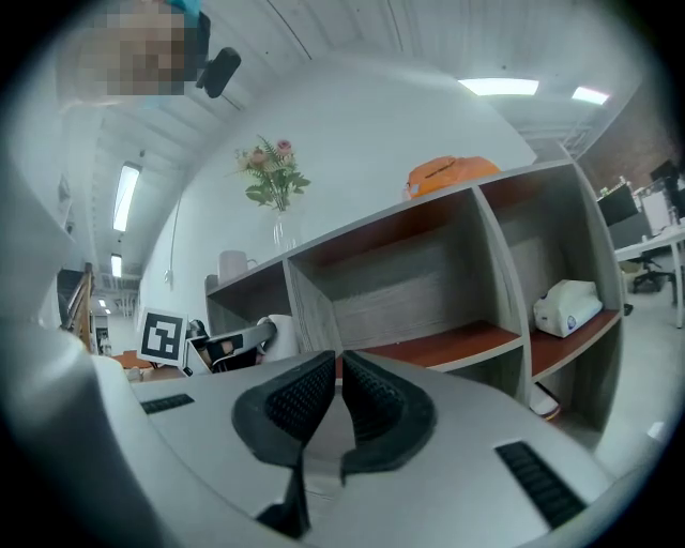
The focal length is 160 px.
Prompt: What is the depth value of the spot at <478, 277> in millimeters? Tell me briefly.
Response: Looks like 237 mm.

Prompt: Depth to the spot at <444, 142>, please. Measure in millimeters. Tell me briefly.
Response: Around 311 mm.

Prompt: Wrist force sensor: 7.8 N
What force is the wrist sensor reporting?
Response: 7.8 N

Prompt: Between the spot at <444, 142> and the cup @ <282, 331>, what's the distance in millimeters? Tell me briefly.
Response: Around 569 mm, point to point.

Prompt: Tell me how far into the scene the cup @ <282, 331> sits, measured from the camera. Measure in millimeters. Answer in a sentence.
Response: It's roughly 246 mm from the lens.

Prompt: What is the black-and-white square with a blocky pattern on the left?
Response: A fiducial marker

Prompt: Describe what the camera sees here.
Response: A fisheye view from a gripper with two dark, textured fingers looks out over an office-like room with white walls and bright ceiling lights. A grey wood-look shelf unit with reddish-brown shelf boards stands ahead, with several items on and in it. Another robot arm or gripper with a square marker is on the left, and a desk can be seen at the far right.

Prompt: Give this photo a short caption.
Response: Gripper facing a shelf unit in an office

